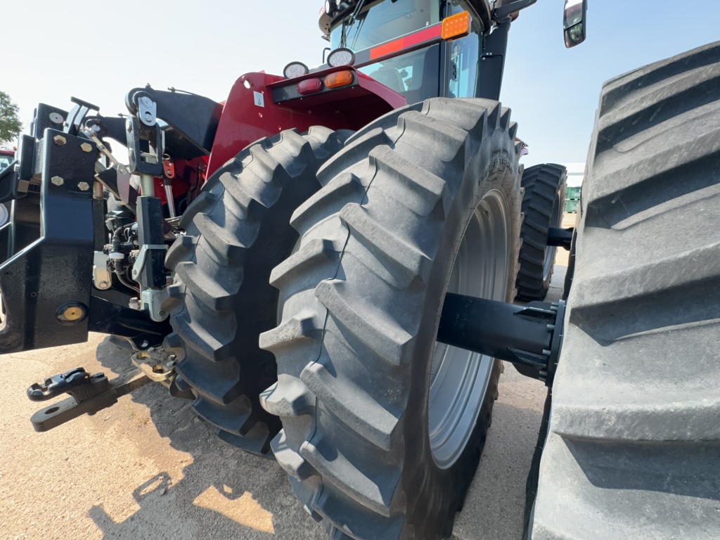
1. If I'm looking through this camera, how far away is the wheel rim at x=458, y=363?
The camera is 2.07m from the wheel rim at x=458, y=363.
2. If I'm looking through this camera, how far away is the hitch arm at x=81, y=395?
The camera is 1.77m from the hitch arm at x=81, y=395.
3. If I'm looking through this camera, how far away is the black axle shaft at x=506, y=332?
The camera is 1.38m from the black axle shaft at x=506, y=332.
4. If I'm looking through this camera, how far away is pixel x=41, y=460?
The camera is 2.01m from pixel x=41, y=460.
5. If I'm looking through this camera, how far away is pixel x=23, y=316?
The camera is 1.49m from pixel x=23, y=316.
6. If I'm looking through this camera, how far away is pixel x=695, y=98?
The camera is 1.06m from pixel x=695, y=98.
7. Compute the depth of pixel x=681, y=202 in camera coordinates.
Close to 0.92m.
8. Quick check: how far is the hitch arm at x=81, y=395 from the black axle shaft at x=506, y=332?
1.72m
